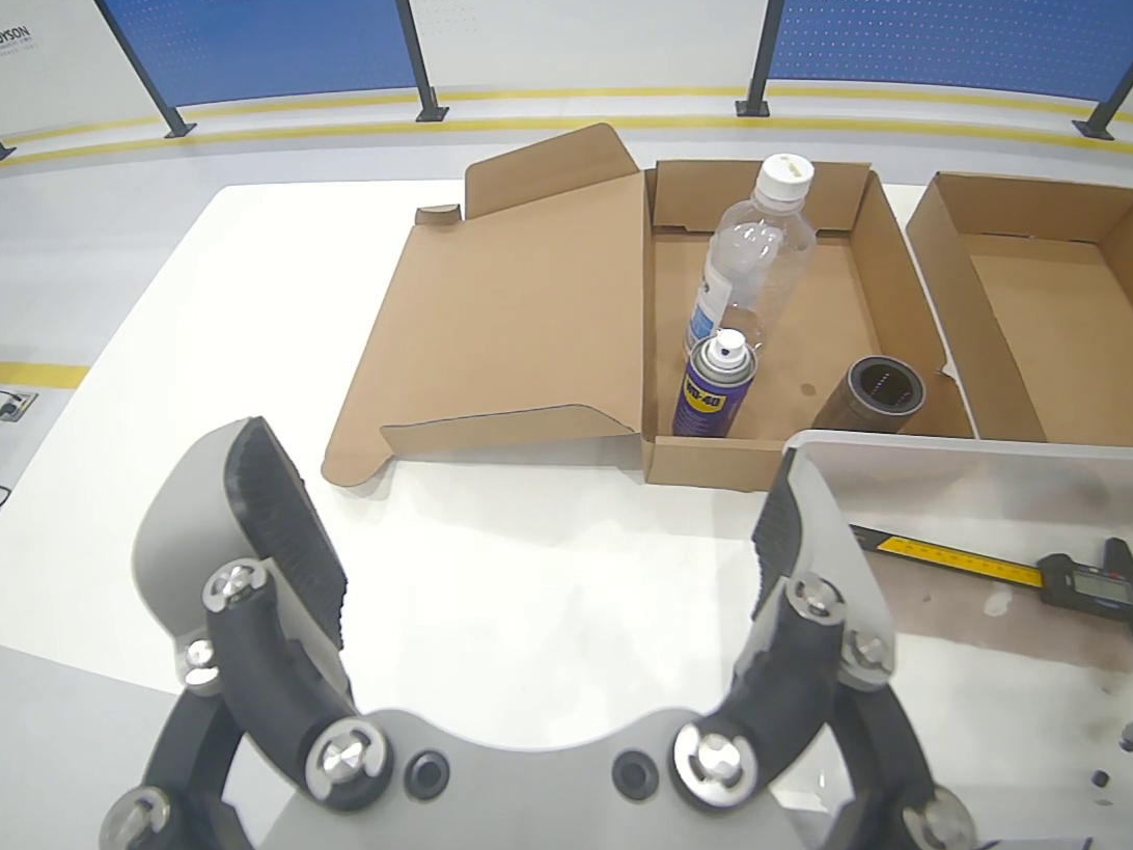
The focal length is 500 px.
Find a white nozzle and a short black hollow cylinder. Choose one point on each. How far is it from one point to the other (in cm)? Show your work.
White nozzle: pixel (729, 348), depth ≈ 31.0 cm
Short black hollow cylinder: pixel (873, 394), depth ≈ 35.1 cm
Gap in the image plane ≈ 12.5 cm
Depth gap = 35.1 − 31.0 = 4.1 cm
Total distance = √(gap in the image plane² + depth gap²) = √(12.5² + 4.1²) = 13.2 cm
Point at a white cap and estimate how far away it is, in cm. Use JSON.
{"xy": [785, 181], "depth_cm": 27.9}
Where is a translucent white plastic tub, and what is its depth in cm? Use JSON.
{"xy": [965, 448], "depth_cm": 27.7}
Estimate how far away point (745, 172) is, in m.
0.478
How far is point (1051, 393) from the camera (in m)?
0.388
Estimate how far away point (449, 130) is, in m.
2.227
